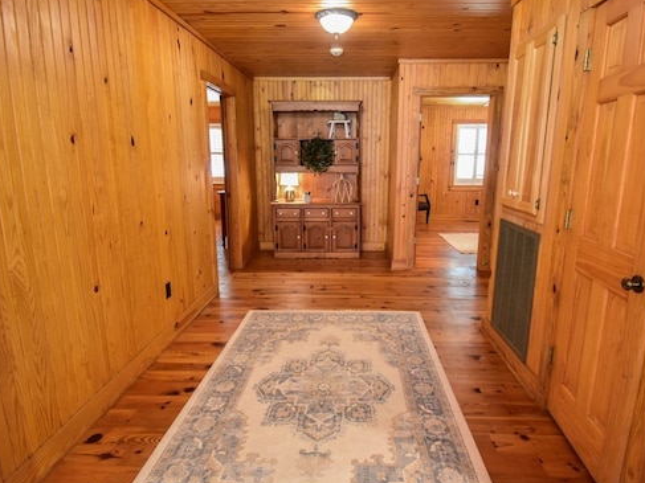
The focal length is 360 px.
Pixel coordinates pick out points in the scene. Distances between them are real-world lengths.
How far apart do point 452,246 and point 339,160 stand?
7.72ft

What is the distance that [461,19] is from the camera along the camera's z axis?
9.56ft

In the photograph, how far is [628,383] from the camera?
141cm

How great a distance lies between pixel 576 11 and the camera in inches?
71.2

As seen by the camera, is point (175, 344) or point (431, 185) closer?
point (175, 344)

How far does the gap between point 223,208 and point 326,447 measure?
442 centimetres

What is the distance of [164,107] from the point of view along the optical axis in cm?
288

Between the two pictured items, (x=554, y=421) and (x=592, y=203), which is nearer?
(x=592, y=203)

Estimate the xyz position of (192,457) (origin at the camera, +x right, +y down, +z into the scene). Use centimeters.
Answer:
(-63, 105, 184)

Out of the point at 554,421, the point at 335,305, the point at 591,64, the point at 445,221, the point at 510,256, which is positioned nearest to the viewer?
the point at 591,64

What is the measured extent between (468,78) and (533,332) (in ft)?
10.7

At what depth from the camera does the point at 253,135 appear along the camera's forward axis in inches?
219

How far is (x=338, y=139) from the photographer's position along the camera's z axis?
5.42 m

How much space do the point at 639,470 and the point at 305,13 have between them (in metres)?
3.36

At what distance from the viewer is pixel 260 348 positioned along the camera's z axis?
9.37 ft

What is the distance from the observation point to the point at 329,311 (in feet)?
11.5

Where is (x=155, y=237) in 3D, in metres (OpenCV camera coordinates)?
(-1.24, -0.03, 2.79)

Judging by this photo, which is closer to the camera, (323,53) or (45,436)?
(45,436)

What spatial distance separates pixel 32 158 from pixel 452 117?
26.2 feet

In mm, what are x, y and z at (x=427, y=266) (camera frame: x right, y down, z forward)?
(1429, 337, 4891)

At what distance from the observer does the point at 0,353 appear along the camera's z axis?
61.7 inches

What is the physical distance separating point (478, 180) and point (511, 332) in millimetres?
6556

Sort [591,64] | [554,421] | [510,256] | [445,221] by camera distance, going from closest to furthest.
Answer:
[591,64] < [554,421] < [510,256] < [445,221]
